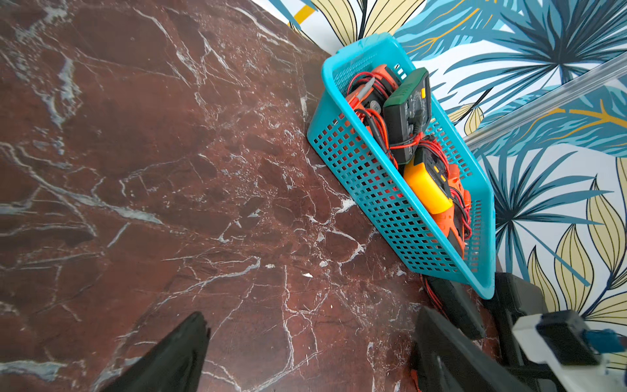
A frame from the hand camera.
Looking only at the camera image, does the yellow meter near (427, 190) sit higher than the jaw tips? Yes
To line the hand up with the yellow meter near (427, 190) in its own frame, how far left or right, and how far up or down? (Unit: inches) Right: 5.9 in, down: 1.4 in
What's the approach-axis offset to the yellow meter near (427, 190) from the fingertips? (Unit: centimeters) Roughly 19.4 cm
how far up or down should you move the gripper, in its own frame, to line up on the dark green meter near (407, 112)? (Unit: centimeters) Up: 5.1 cm
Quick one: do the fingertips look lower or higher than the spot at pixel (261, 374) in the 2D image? Higher
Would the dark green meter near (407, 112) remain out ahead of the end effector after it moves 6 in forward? Yes
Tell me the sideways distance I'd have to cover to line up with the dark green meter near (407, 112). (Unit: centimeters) Right: 11.6 cm
